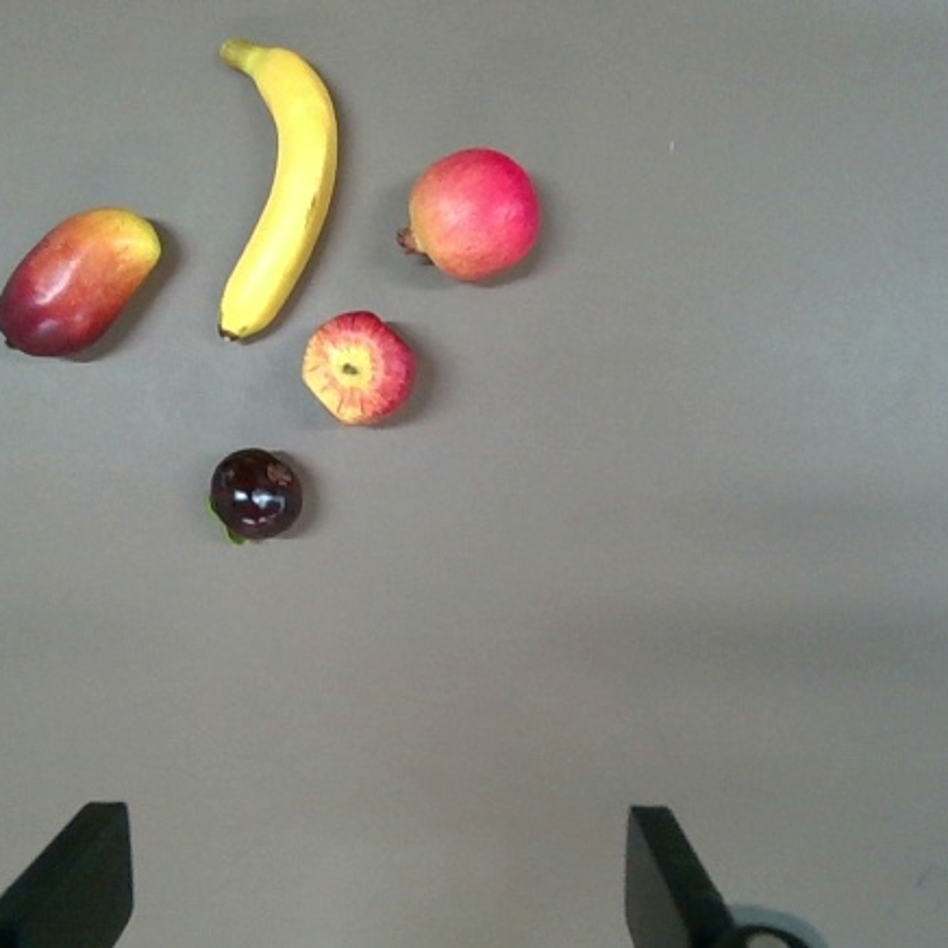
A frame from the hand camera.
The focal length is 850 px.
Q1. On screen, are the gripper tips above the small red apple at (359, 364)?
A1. No.

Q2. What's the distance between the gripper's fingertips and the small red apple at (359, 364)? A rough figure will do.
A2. About 384 millimeters.

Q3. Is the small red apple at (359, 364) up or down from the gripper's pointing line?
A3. Up.

